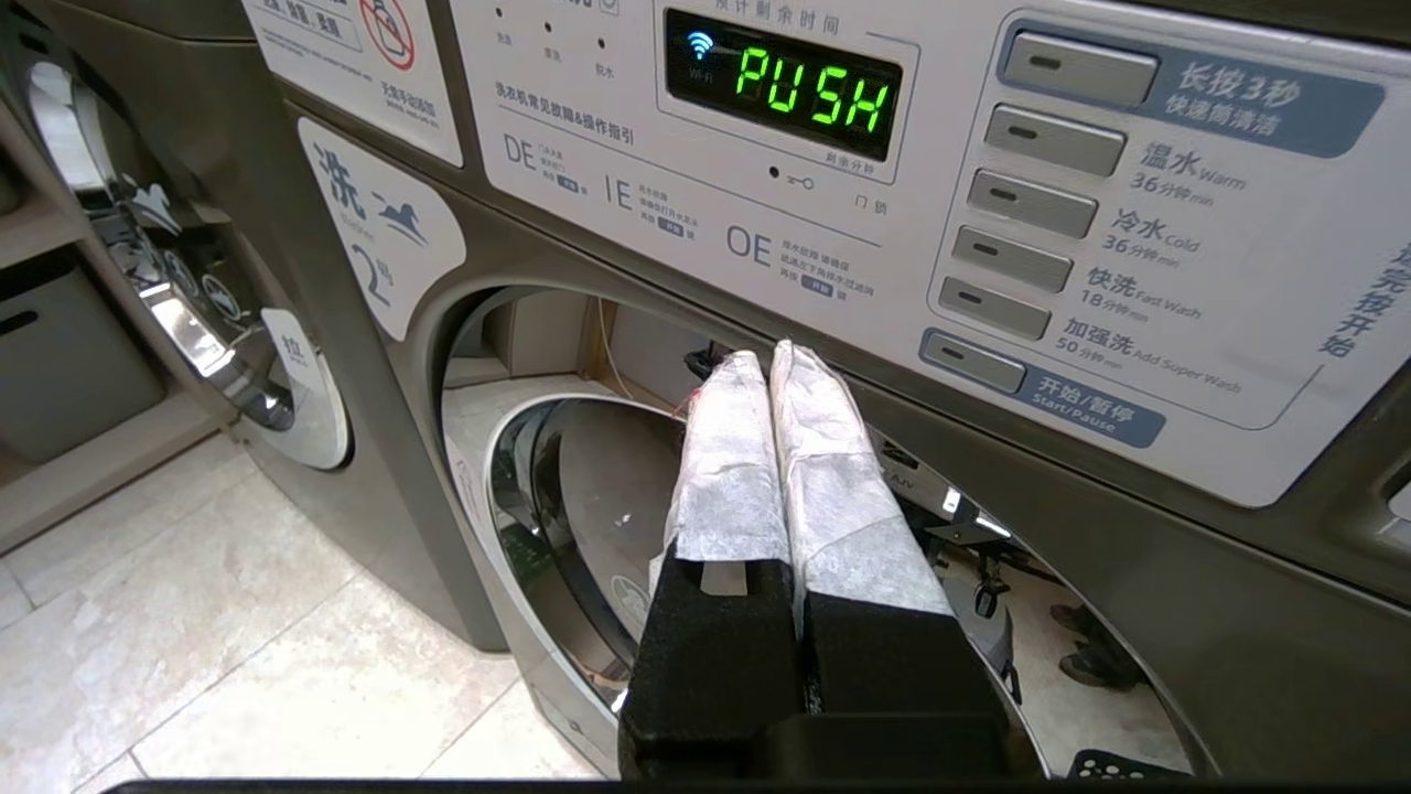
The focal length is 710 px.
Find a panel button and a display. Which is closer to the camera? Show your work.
Panel button: at (1061, 64), depth ≈ 14.9 cm
Display: at (820, 92), depth ≈ 18.3 cm
Comparison: 14.9 < 18.3
Closer to the camera: panel button
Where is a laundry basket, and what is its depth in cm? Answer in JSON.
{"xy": [81, 382], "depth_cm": 127.2}
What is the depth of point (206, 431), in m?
1.377
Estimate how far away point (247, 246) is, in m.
0.601
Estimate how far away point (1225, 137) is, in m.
0.141
